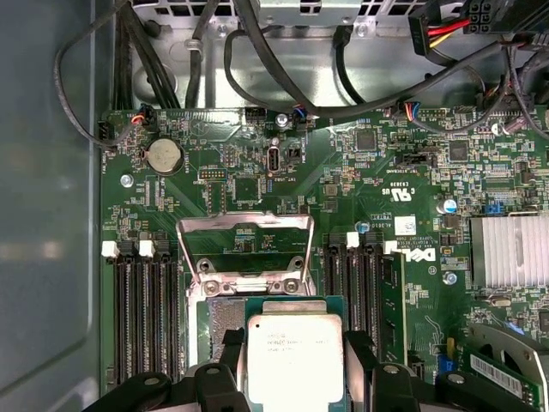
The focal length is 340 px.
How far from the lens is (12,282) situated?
0.136 meters

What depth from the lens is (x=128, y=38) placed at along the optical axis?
22.3 cm

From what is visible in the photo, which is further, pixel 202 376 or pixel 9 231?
pixel 9 231

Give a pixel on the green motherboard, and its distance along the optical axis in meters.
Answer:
[258, 184], 0.207 meters

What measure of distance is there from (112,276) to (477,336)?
20.4 centimetres

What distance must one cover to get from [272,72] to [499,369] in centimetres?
17.3

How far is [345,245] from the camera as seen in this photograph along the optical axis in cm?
19.8

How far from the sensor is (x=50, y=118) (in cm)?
16.2

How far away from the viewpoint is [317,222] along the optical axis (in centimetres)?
20.5

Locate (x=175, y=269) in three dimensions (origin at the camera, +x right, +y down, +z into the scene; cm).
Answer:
(-5.9, 3.4, 20.0)

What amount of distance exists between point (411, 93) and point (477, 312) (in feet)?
0.456

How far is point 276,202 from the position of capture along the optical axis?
207 millimetres

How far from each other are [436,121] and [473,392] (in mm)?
165

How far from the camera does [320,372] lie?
0.143 metres

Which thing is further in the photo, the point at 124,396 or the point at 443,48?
the point at 443,48

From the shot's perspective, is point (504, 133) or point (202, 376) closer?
point (202, 376)

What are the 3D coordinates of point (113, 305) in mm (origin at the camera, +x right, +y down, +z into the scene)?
(-95, 56, 198)

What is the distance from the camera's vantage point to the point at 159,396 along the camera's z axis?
0.096m
